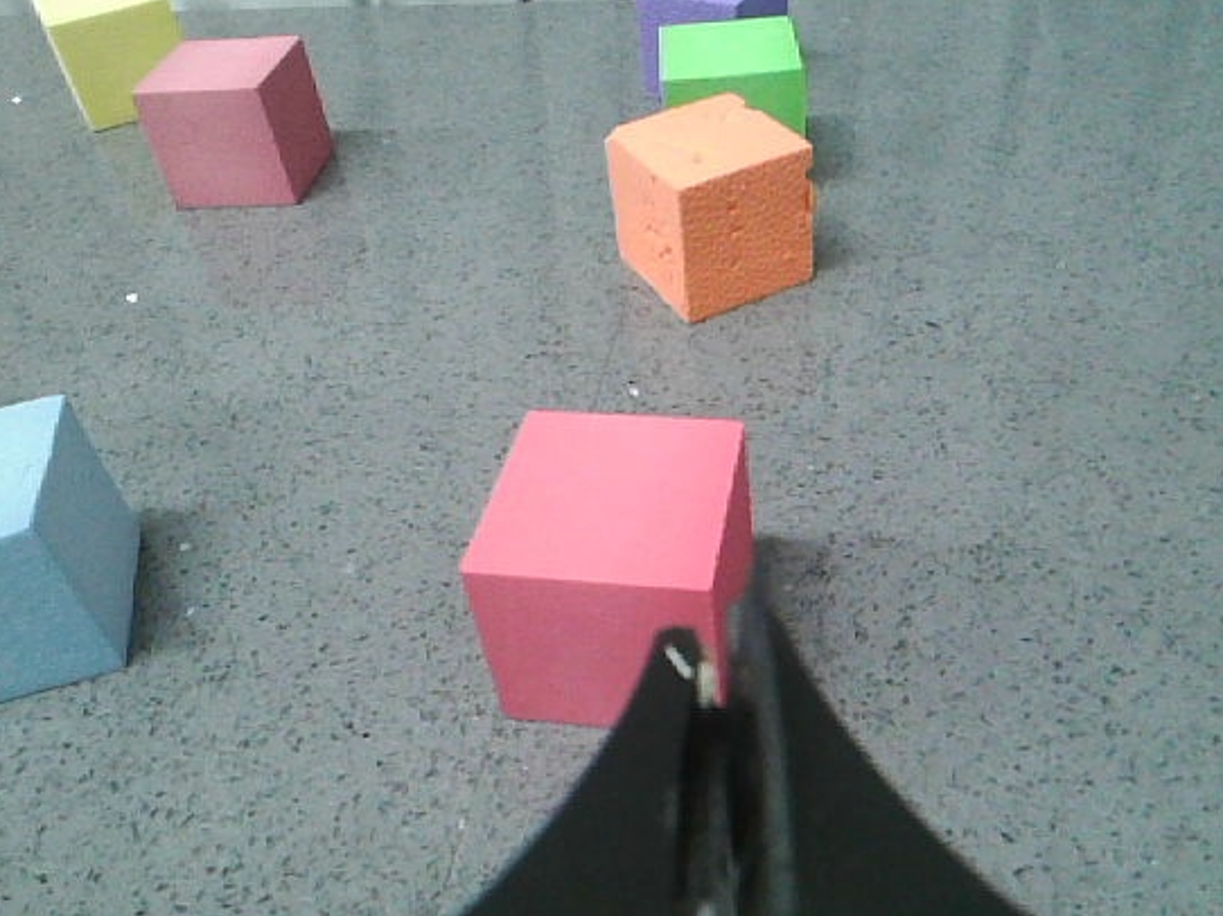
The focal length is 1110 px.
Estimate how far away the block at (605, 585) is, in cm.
29.5
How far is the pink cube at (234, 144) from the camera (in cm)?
53.8
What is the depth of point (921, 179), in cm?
51.9
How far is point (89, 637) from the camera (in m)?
0.317
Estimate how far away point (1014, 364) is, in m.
0.407
